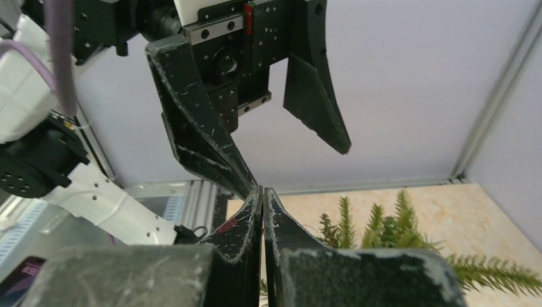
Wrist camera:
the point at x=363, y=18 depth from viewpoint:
55.8 cm
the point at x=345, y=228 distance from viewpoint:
31.0 cm
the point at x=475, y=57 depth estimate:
61.8 cm
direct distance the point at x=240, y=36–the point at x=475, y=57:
65.8 cm
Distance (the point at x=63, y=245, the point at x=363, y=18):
84.9 cm
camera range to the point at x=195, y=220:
70.3 cm
